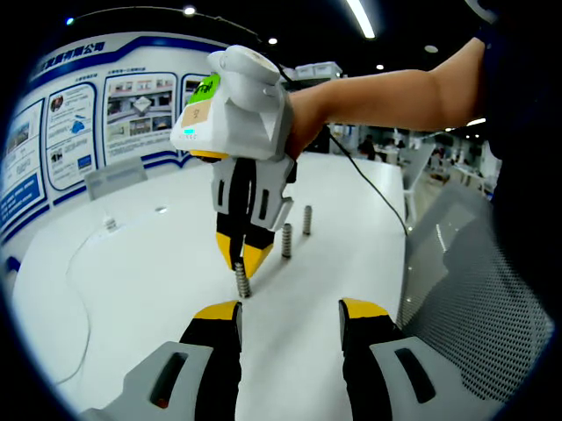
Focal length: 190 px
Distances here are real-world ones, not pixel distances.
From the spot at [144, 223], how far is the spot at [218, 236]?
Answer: 34.9 centimeters
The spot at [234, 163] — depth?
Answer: 16.2 centimeters
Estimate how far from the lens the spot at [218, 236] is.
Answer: 18.8 centimeters
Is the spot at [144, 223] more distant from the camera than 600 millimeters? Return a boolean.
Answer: false
